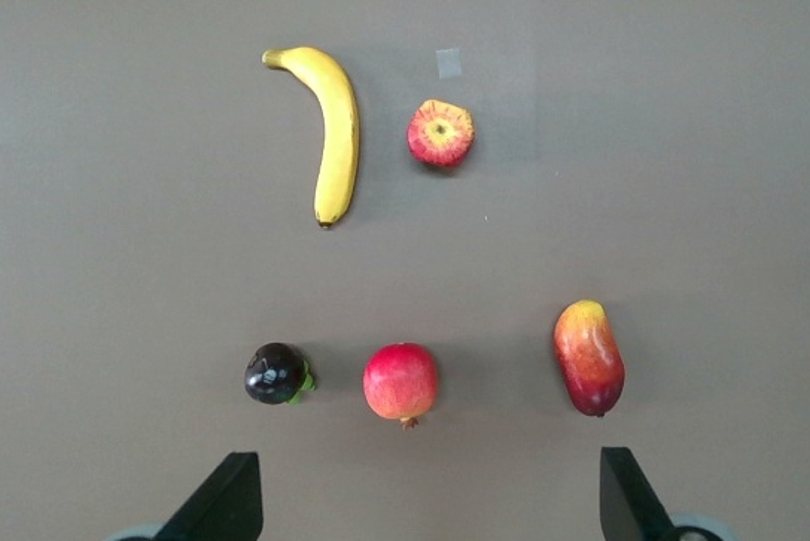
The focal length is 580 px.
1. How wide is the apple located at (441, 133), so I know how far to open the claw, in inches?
2.4 inches
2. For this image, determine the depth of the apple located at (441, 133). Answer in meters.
0.554 meters
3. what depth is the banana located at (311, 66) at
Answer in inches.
22.8 inches
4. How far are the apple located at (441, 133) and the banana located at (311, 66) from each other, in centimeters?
15.2 centimeters
